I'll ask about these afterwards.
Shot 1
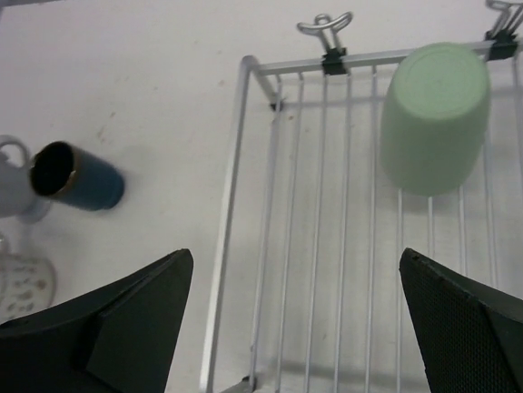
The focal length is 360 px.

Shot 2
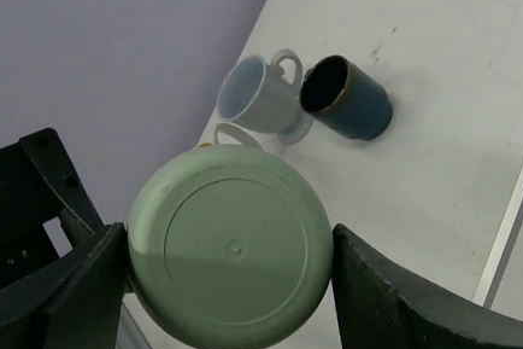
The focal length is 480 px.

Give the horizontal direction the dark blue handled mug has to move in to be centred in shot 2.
left
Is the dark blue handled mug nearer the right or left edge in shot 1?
left
